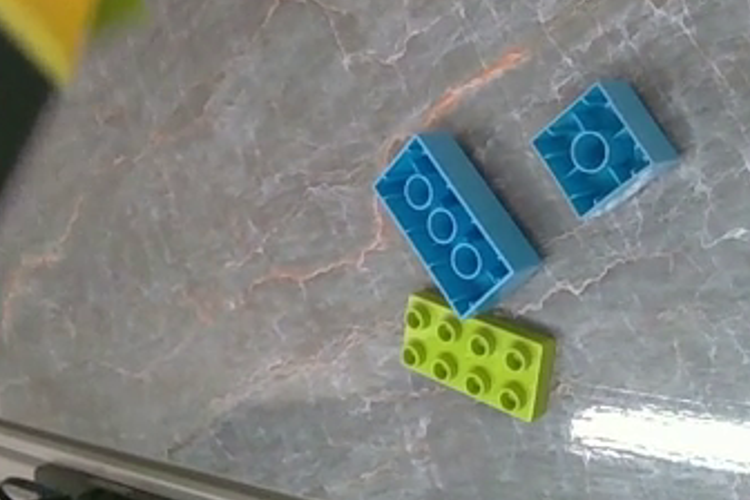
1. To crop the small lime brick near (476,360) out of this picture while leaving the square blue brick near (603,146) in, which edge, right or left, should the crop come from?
left
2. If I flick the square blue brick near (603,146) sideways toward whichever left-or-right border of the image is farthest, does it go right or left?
left
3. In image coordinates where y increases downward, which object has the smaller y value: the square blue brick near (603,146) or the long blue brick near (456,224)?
the square blue brick
